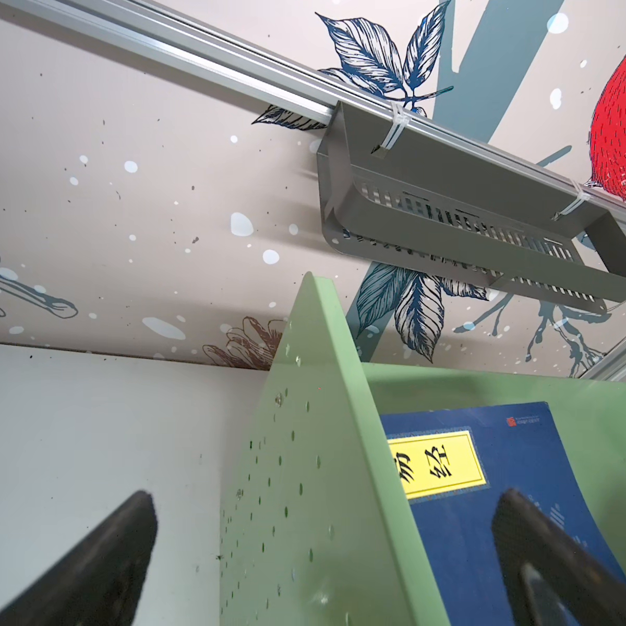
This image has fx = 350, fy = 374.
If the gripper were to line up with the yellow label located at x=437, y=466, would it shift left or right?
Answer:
Right.
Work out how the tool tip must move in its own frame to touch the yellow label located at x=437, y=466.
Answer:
Right 7.1 centimetres, down 8.8 centimetres, forward 8.6 centimetres.
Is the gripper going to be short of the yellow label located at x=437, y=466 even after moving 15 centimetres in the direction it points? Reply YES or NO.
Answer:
NO.
